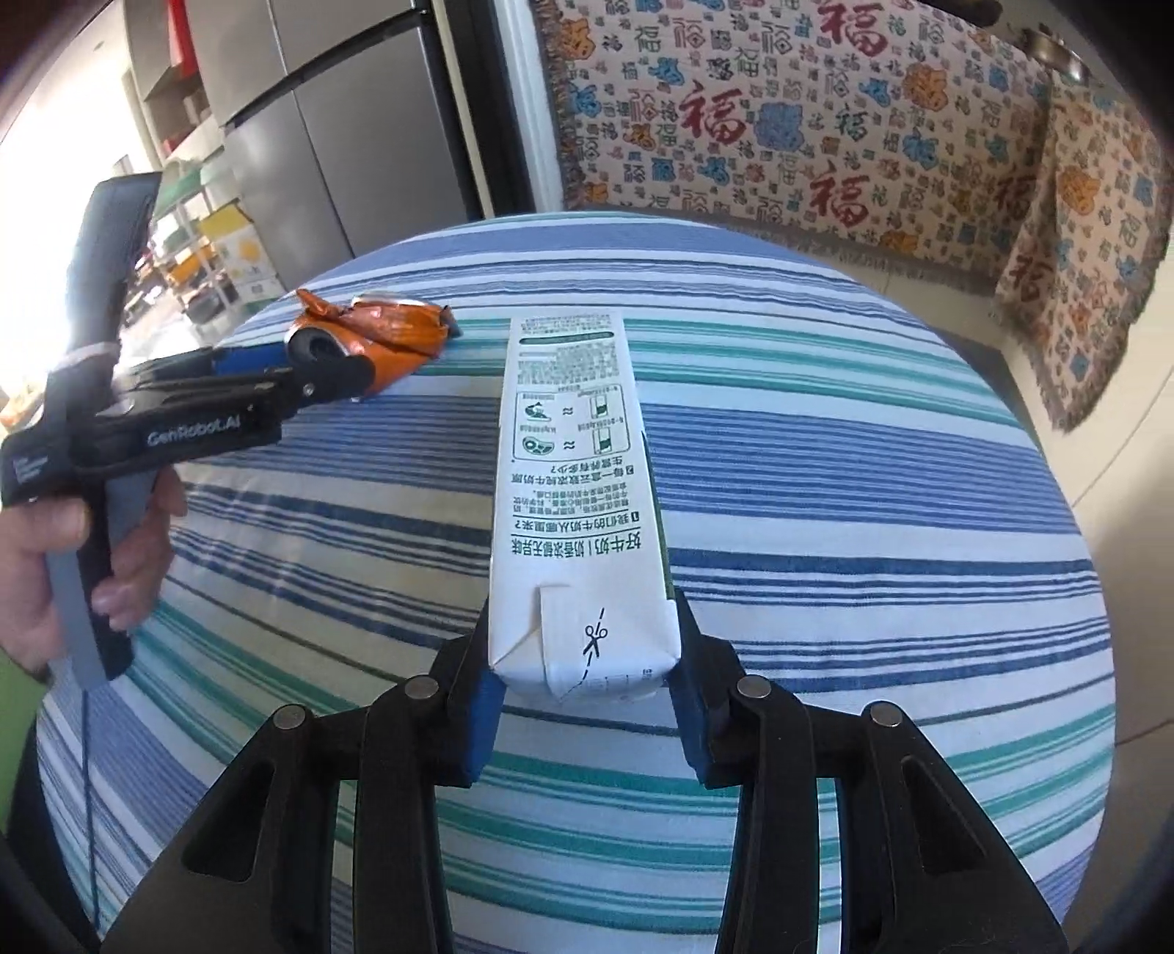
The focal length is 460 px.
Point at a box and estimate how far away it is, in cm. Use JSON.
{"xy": [580, 591], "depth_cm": 10.0}
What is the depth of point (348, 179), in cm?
86.3
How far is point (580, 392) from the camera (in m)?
0.13
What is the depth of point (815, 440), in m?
0.17
